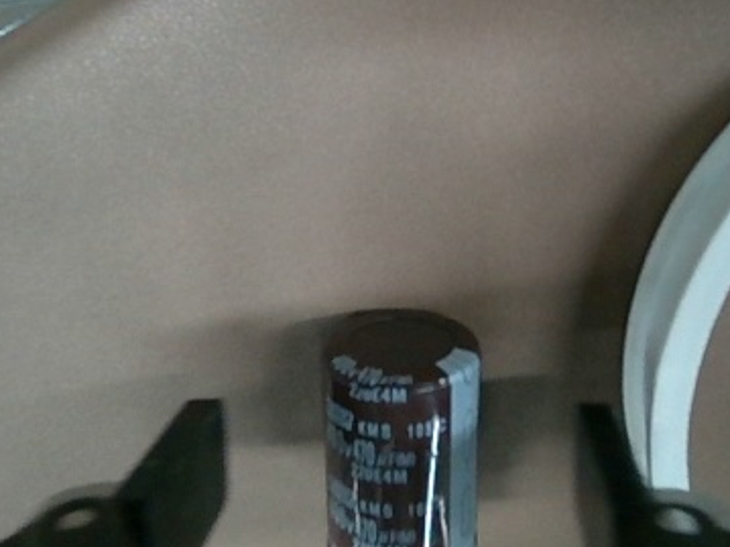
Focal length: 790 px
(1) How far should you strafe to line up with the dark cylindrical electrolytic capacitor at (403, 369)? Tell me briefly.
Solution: Maybe 0.3 centimeters right.
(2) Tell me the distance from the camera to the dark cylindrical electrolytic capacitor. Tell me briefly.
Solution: 13.8 centimeters, roughly.
